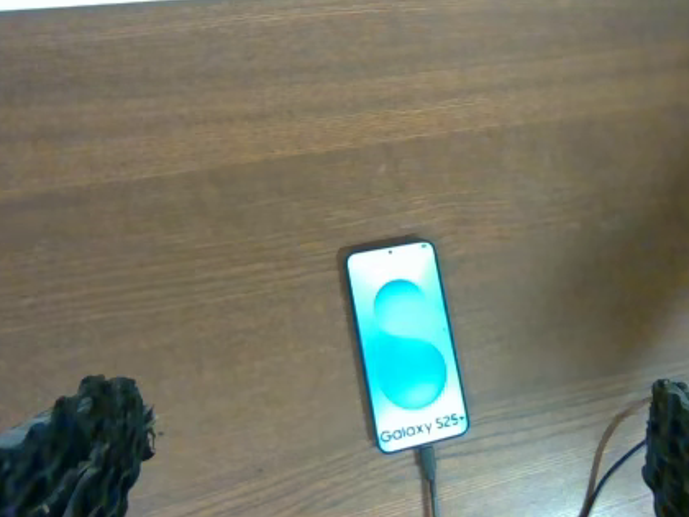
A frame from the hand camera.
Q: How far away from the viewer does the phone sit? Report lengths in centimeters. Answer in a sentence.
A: The depth at the phone is 42.5 centimeters.
